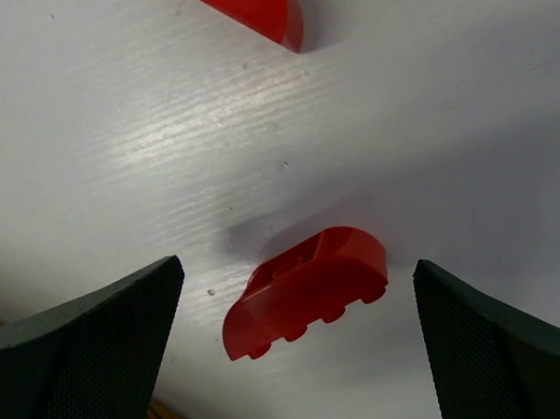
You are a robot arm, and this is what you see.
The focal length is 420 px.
How far do the fingertips need to slide left or right to match up with the small red curved plastic brick, in centimeters?
-> 0.5cm to the right
